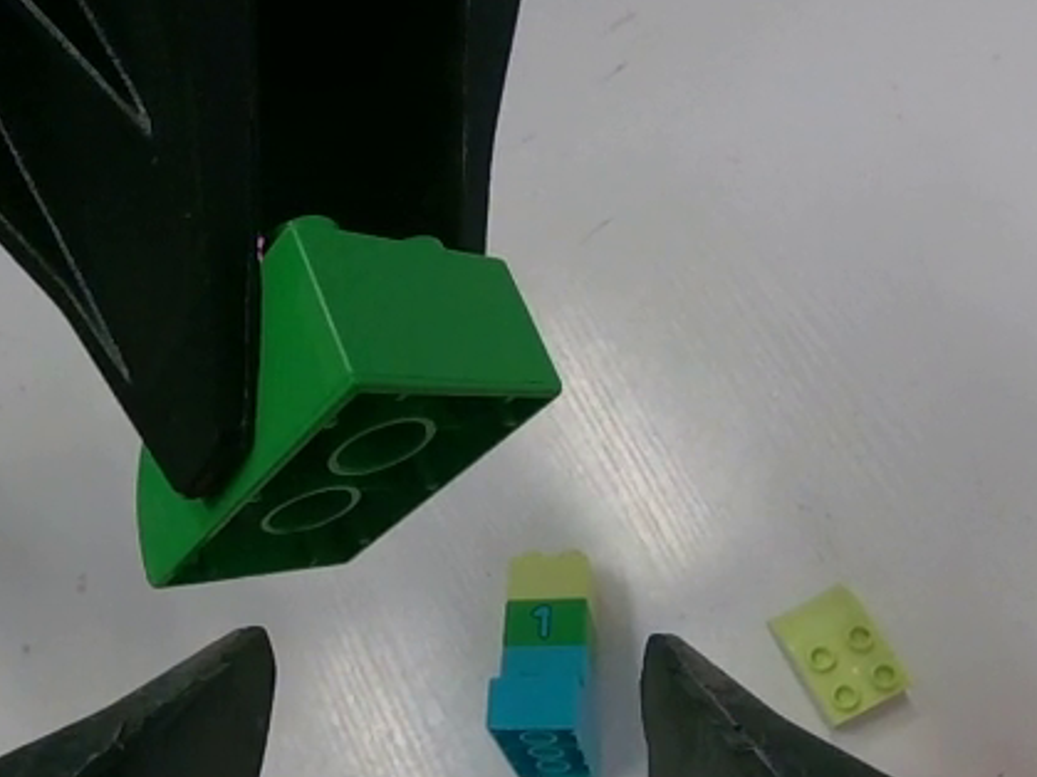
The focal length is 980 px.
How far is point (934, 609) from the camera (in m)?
0.367
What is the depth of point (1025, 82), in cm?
41.7
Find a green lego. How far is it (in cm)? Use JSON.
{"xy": [840, 649], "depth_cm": 35.5}
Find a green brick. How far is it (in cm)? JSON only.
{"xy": [535, 622], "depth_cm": 36.4}
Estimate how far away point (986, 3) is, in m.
0.431
